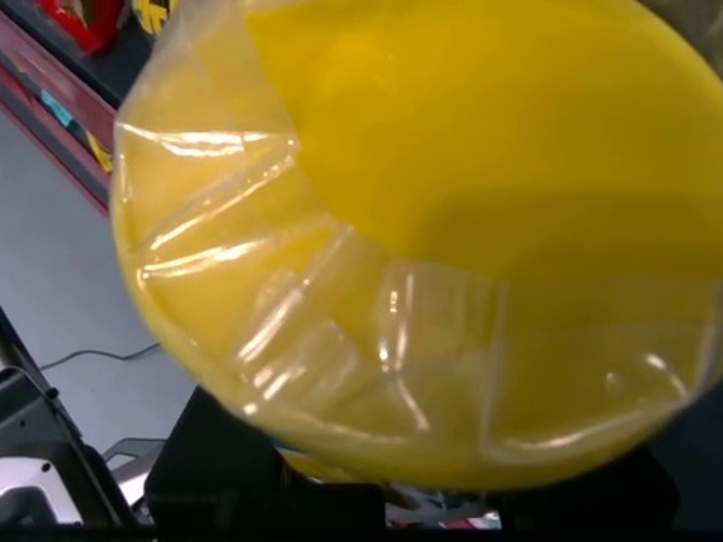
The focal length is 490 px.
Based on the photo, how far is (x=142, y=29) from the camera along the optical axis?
416 millimetres

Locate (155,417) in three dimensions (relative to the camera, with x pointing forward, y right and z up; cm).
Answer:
(118.5, -50.1, -35.9)

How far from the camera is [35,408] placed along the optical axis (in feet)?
1.449

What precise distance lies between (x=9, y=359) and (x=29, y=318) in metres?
1.043

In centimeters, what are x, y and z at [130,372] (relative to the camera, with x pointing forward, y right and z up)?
(123.5, -58.9, -26.0)

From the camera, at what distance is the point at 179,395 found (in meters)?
1.209

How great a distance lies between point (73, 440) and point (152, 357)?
883 mm

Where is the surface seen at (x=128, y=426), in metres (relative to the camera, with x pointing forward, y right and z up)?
(1.184, -0.569, -0.382)

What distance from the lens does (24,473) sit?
1.314 feet

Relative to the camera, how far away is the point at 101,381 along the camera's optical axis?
1.233 meters

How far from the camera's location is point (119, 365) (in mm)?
1245

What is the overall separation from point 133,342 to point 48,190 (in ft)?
2.047

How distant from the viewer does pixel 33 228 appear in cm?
144.4

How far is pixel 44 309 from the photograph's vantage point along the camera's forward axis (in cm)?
132.9

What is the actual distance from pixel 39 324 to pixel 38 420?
105.5cm

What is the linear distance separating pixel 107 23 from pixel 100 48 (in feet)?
0.075

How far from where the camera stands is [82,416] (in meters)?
1.203
